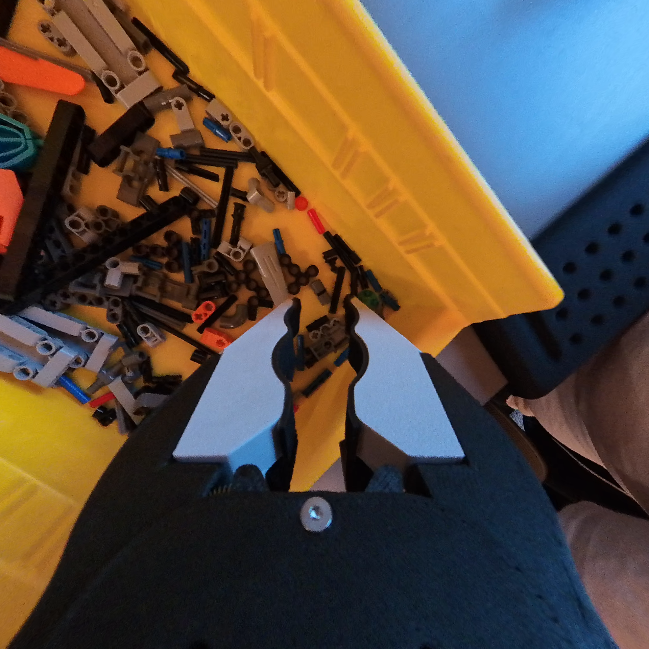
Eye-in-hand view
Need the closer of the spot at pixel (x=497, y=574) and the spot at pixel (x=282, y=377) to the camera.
spot at pixel (x=497, y=574)
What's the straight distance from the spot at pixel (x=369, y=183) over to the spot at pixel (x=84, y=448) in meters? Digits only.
0.196
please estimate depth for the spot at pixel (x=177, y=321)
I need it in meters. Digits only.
0.162
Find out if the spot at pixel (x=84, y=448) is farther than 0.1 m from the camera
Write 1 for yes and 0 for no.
1
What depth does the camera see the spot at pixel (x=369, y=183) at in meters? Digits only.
0.116
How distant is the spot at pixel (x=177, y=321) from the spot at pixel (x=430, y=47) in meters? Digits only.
0.233
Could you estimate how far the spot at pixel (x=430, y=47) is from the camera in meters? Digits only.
0.172
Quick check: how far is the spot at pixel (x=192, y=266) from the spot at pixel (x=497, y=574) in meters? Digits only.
0.173
